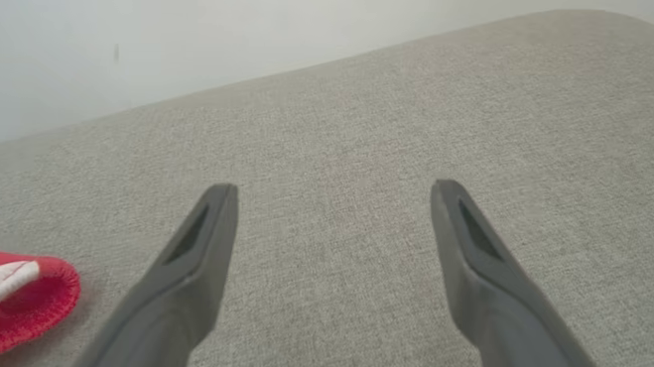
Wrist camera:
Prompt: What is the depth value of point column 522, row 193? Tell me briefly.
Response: I'd estimate 7.8 in.

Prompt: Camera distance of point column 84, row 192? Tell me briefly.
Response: The depth is 9.9 in.

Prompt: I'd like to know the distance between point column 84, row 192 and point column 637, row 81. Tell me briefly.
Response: The distance is about 11.9 in.

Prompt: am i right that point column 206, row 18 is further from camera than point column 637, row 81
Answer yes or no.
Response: yes

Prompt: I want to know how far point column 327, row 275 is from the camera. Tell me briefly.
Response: The camera is 7.1 in from point column 327, row 275.

